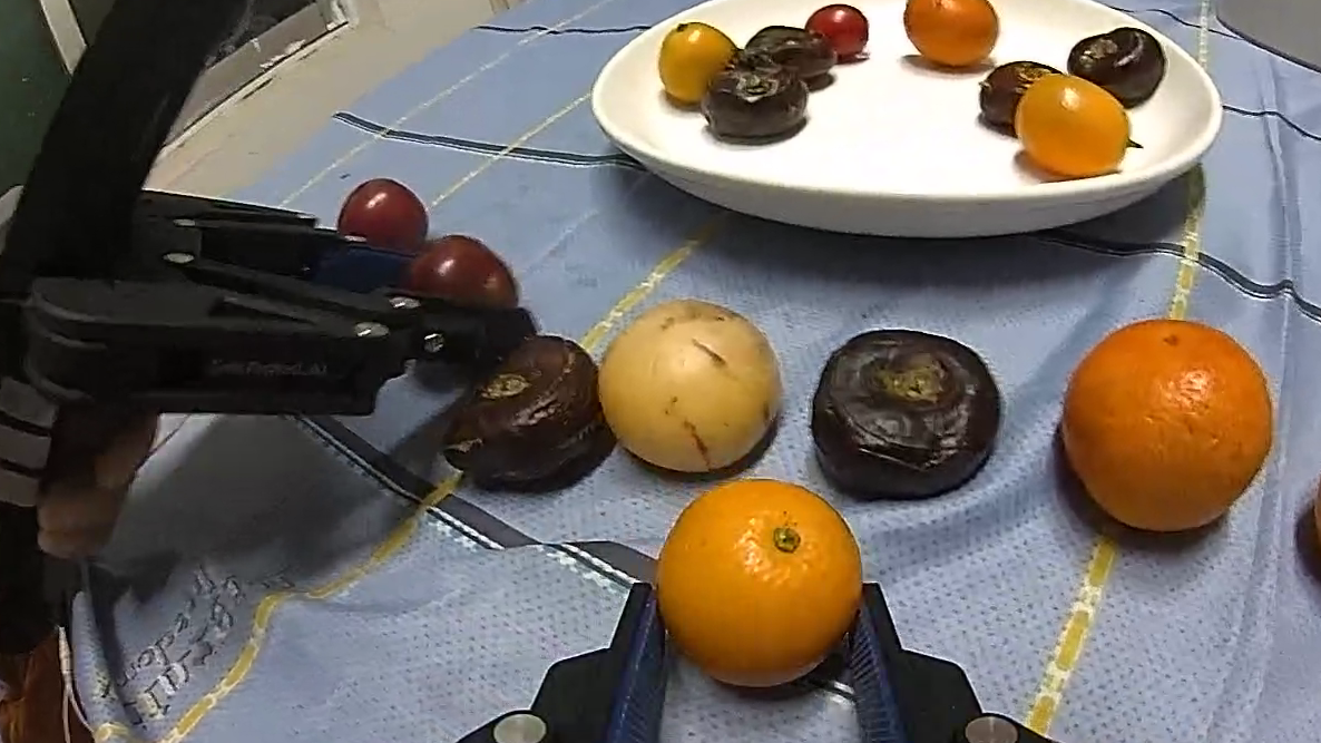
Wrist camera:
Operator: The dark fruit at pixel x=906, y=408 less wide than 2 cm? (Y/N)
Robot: N
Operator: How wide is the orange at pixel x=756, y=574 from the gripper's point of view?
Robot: 3.3 cm
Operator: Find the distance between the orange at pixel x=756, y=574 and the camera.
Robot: 10.2 cm
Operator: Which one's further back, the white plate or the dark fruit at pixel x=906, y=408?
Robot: the white plate
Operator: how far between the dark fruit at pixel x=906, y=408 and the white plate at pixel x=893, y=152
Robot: 13.9 cm
